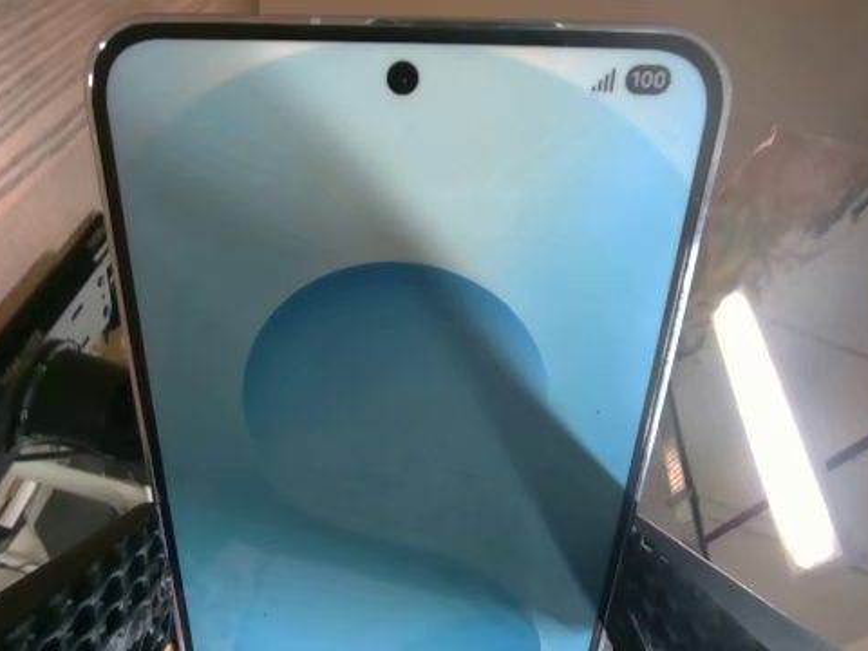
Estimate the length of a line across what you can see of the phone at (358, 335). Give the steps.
True span ≈ 6.9 cm
Endpoints: (129, 335), (675, 335)
Span in pixels = 675 - 129 = 546 px
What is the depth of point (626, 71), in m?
0.062
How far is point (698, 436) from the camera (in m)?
2.398
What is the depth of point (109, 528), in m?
0.081
